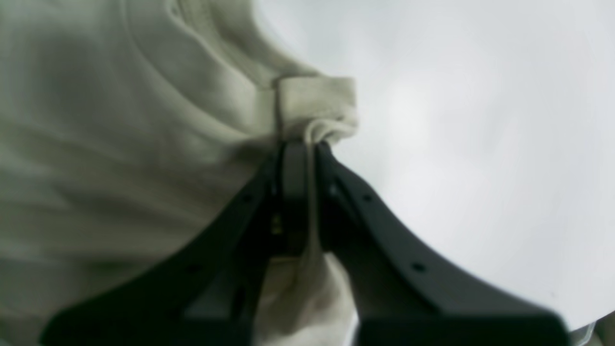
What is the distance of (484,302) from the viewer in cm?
4.9

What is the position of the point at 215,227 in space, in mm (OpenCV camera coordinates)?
(-25, 15, 72)

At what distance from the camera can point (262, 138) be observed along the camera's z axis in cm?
12.9

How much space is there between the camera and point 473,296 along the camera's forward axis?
5.0cm

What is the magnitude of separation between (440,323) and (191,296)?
0.043m

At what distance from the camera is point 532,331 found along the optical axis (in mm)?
39

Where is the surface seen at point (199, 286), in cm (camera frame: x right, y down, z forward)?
(-2.2, 2.3, 5.2)

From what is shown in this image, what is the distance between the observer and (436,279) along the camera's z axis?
0.177 ft

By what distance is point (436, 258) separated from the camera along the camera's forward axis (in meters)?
0.060

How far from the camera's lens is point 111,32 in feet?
0.391

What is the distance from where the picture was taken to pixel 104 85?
117 mm

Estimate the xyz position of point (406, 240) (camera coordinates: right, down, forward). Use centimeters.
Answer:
(2.5, 1.7, 6.6)

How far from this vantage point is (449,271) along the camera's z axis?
57 millimetres
